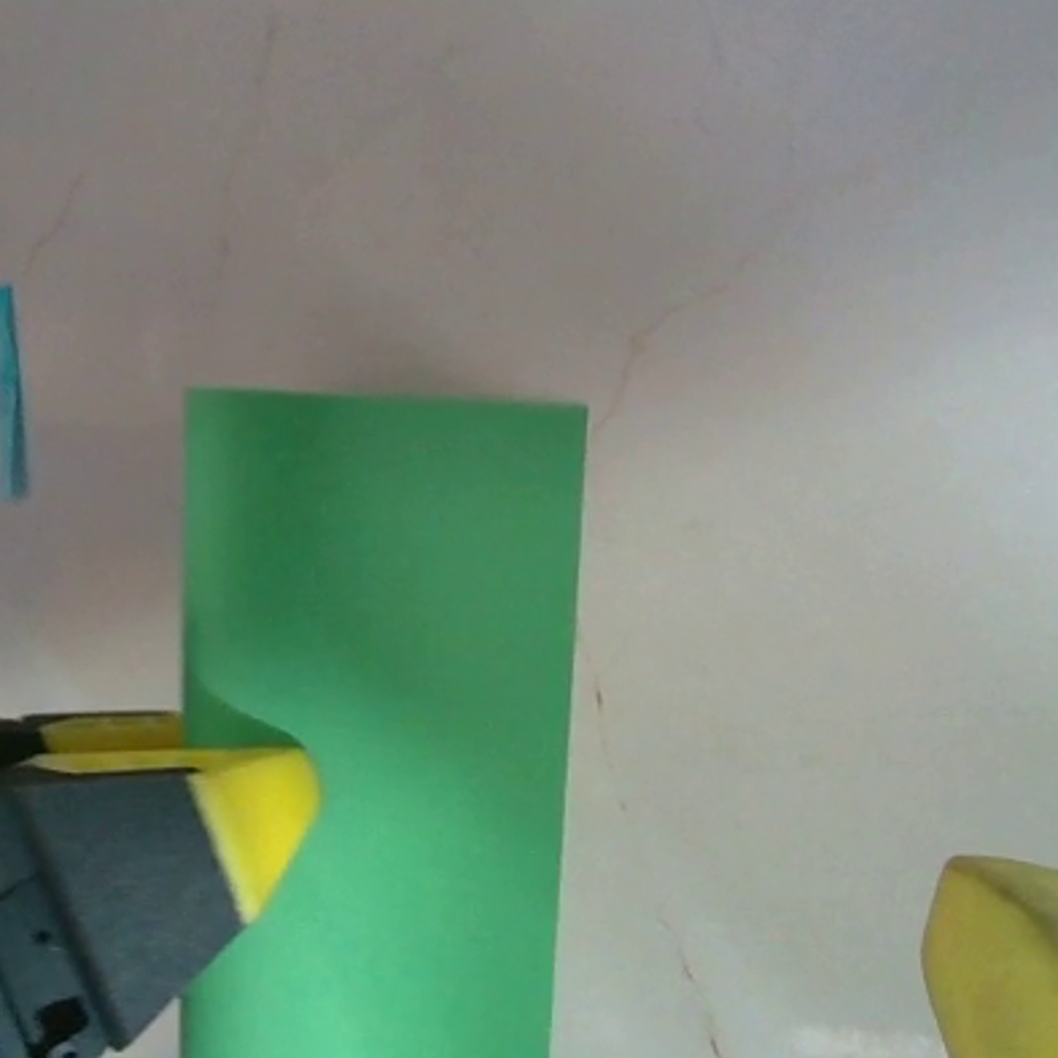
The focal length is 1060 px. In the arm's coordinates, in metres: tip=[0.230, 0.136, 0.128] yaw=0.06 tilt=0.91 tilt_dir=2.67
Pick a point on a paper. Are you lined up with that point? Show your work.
Paper: at (383, 545)
Going straight down, the gripper lands at: (965, 708)
Error right in the picture: about -0.125 m
Error up in the picture: about 0.021 m
Picture right, in the arm's axes = (cos(yaw), sin(yaw)) = (cos(0.06), sin(0.06)) = (0.998, 0.060)
Picture up, in the arm's axes = (-sin(yaw), cos(yaw)) = (-0.060, 0.998)
Move = error right * picture right + error up * picture up = -0.125 * (0.998, 0.060) + 0.021 * (-0.060, 0.998) = (-0.126, 0.013) m
Goal = tip + move = (0.230, 0.136) + (-0.126, 0.013) = (0.104, 0.149) m
Length of the move = sqrt((-0.126)^2 + 0.013^2) = 0.127 m
Lined up (within 0.02 m)? 0.127 >= 0.02, so no
